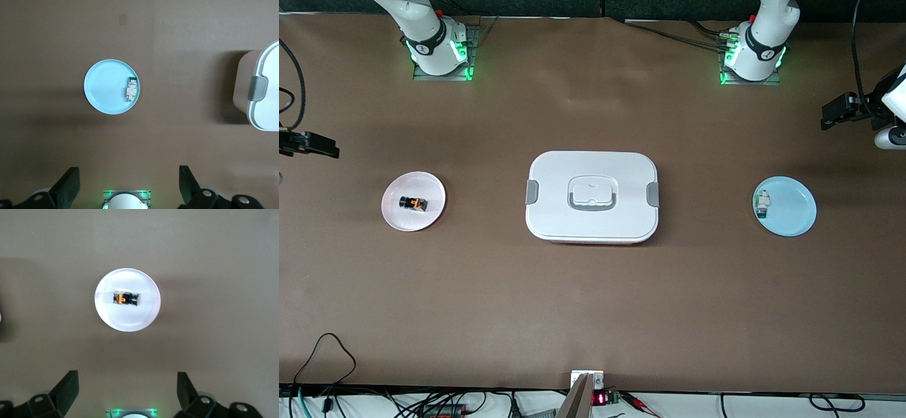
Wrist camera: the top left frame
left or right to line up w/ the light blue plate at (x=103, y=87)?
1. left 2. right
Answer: 1. left
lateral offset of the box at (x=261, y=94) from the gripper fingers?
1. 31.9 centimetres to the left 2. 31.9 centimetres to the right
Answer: 2. 31.9 centimetres to the right
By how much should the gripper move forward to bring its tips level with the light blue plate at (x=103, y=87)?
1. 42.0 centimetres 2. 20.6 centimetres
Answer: 1. 42.0 centimetres
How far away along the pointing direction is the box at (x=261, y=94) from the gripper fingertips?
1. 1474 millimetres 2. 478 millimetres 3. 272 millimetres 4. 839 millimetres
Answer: 3. 272 millimetres
